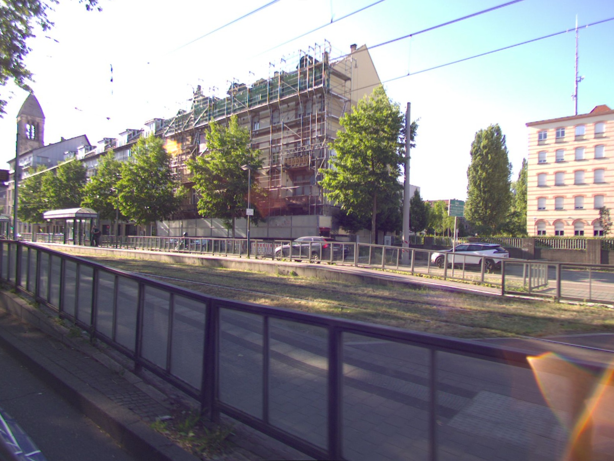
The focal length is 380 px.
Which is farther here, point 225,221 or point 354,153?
point 225,221

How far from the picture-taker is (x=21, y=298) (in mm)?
6630

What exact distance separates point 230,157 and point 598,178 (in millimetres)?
59960

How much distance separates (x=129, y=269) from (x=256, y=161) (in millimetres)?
21664

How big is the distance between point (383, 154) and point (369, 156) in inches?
38.5

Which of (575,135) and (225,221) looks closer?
(225,221)

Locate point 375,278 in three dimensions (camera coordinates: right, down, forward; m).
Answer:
(2.12, 1.45, 11.92)

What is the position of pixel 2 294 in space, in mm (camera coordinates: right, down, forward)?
(-5575, 1141, 6986)

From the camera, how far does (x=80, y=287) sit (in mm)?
7907

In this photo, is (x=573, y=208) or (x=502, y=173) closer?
(x=573, y=208)

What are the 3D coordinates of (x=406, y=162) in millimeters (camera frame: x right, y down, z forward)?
(6429, -4287, 24865)

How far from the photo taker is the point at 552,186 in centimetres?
6546

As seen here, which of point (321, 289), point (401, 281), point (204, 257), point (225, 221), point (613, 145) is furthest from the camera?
point (613, 145)

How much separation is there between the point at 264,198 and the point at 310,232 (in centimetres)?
703

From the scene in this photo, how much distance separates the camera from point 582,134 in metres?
63.0

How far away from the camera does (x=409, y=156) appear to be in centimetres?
2550

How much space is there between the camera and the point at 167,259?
20050 mm

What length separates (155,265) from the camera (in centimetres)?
1807

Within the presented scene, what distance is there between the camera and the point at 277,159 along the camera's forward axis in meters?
41.5

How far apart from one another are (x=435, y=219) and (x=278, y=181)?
824 inches

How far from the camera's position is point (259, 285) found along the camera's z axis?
11172mm

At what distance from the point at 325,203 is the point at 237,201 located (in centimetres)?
806

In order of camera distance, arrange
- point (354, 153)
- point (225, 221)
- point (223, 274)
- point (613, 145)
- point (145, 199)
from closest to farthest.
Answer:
point (223, 274) → point (354, 153) → point (225, 221) → point (145, 199) → point (613, 145)
